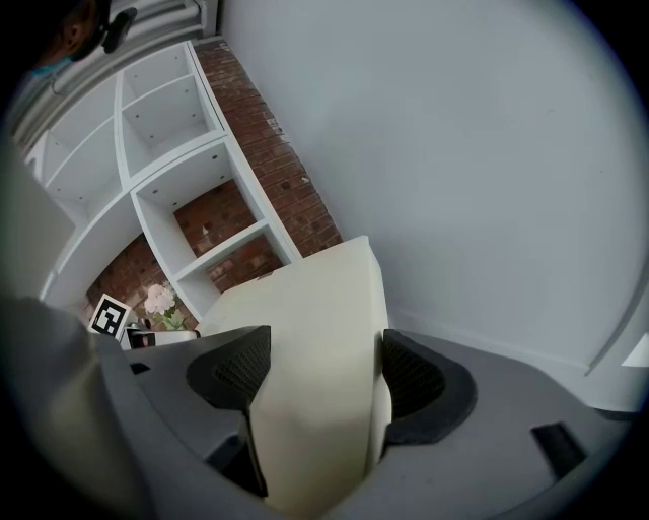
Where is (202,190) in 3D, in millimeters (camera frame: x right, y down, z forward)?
(-436, -232, 430)

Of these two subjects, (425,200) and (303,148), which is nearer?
(425,200)

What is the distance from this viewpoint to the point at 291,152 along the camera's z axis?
2.224 feet

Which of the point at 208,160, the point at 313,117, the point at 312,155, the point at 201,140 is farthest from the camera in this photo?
the point at 312,155

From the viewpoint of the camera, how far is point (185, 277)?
0.284 meters

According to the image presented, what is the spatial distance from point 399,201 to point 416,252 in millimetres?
185

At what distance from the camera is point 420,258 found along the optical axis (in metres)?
0.483

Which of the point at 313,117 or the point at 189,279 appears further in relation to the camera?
the point at 313,117

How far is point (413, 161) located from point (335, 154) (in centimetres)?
30.4

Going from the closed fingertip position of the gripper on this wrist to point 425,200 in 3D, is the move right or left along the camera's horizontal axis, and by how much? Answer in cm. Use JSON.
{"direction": "right", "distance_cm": 27.8}

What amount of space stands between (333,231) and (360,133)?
1.565 ft

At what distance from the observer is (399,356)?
6.5cm

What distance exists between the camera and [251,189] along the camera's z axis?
0.329m

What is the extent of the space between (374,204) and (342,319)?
0.506 metres

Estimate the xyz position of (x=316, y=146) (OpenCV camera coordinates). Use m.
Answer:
(-0.037, -0.453, 0.556)

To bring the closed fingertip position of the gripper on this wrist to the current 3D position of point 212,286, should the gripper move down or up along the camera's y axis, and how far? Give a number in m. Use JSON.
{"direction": "down", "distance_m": 0.057}

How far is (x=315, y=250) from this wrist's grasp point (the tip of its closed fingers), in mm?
653

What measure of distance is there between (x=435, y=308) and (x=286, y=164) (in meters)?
0.930

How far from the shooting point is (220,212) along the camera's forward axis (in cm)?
55.6

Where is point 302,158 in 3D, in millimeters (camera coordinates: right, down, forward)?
(-114, -478, 675)

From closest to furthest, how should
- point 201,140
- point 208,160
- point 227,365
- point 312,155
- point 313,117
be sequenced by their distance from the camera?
point 227,365, point 201,140, point 208,160, point 313,117, point 312,155

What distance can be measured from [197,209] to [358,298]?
72.6 cm

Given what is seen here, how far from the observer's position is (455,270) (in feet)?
1.271

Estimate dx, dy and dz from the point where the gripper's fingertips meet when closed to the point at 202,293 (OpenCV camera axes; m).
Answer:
(-0.349, 0.053, 0.259)

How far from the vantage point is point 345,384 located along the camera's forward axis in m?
0.062

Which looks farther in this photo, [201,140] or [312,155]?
[312,155]

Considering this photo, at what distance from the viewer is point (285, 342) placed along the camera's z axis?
0.098 m
